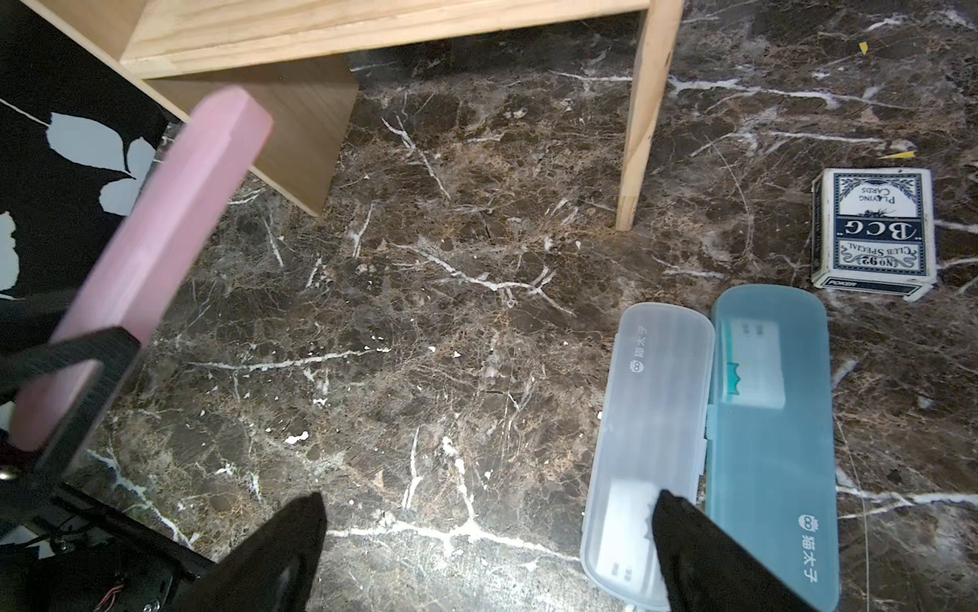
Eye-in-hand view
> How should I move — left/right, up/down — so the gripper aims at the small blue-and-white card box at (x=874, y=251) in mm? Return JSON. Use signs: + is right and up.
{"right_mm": 300, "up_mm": 11}
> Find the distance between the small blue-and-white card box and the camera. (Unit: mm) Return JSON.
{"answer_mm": 265}
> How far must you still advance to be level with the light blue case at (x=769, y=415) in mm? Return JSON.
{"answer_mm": 141}
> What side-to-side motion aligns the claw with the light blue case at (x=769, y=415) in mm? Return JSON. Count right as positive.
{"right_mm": 215}
